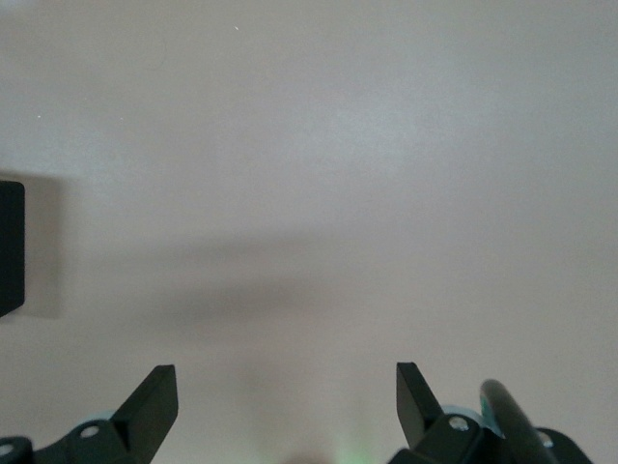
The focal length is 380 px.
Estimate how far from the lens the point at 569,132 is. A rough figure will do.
60 cm
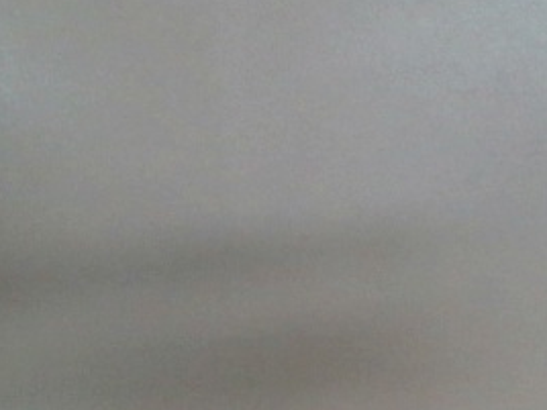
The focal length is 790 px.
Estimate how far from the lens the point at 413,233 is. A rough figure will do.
64 cm
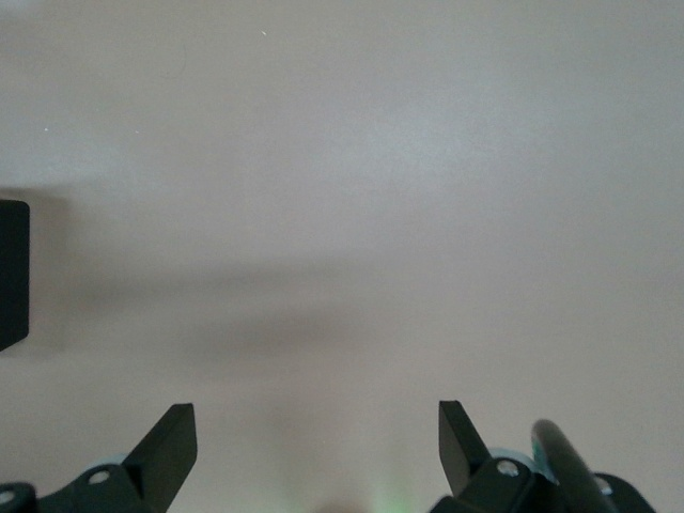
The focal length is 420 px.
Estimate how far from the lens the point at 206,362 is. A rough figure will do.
68 cm
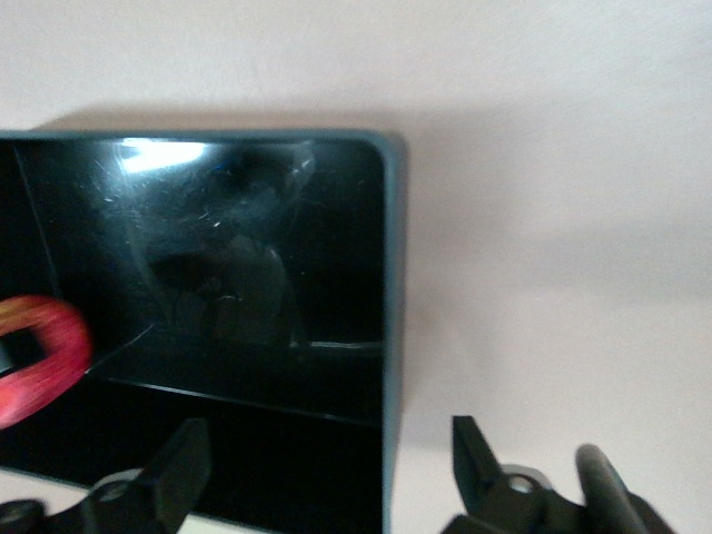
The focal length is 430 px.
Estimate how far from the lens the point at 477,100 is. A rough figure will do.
24 cm
